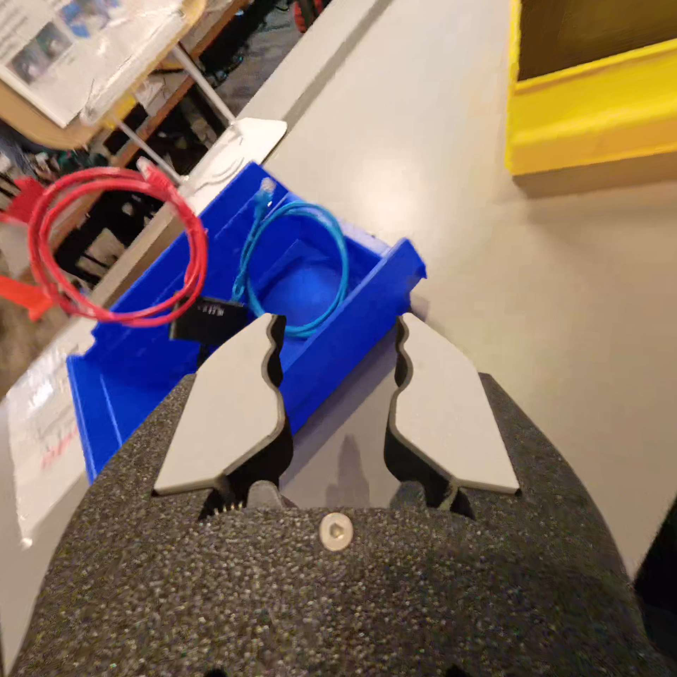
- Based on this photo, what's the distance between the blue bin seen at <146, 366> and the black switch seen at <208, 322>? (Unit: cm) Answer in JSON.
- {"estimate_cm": 10.5}
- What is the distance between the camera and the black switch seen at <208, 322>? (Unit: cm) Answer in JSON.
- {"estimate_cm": 30.5}
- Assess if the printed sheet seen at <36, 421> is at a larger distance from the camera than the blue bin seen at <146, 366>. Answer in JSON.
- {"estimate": true}
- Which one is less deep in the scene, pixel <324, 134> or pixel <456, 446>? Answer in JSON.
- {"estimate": "pixel <456, 446>"}
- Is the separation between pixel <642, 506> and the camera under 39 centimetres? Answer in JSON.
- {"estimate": true}
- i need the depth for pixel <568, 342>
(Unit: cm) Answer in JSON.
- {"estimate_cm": 21.5}
